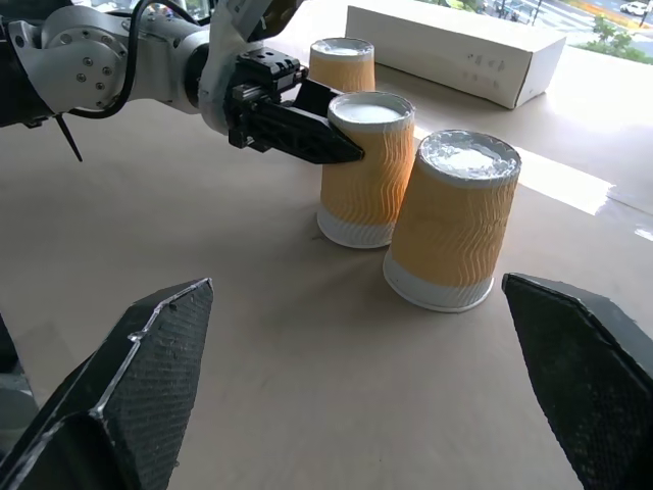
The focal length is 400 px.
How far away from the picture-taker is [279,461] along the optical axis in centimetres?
17.2

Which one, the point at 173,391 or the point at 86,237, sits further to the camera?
the point at 86,237

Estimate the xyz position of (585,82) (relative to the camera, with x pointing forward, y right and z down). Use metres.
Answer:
(0.520, 0.343, -0.213)

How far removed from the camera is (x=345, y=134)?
24.4cm

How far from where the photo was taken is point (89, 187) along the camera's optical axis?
1.087ft

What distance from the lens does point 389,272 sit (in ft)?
0.84

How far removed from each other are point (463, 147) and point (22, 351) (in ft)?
0.85

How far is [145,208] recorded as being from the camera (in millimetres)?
310

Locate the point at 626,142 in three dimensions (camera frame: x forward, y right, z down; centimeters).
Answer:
(39.6, 30.3, -10.3)

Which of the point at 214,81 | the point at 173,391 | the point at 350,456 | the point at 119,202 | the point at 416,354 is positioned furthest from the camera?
the point at 119,202

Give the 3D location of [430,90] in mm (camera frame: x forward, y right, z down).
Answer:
(492, 134, -190)

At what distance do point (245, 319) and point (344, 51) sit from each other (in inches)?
9.40

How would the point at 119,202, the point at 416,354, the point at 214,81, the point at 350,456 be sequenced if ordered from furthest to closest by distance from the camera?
the point at 119,202
the point at 214,81
the point at 416,354
the point at 350,456

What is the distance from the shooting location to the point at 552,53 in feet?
1.45

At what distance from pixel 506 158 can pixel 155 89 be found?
9.43 inches

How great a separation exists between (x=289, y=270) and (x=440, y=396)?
11.7 centimetres

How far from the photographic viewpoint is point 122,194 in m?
0.32

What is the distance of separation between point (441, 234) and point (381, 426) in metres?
0.10

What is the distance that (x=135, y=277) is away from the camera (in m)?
0.26

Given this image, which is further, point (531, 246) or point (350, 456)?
point (531, 246)

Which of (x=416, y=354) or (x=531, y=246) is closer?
(x=416, y=354)

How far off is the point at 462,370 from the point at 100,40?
29.9 cm

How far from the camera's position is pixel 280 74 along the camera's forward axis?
264 millimetres
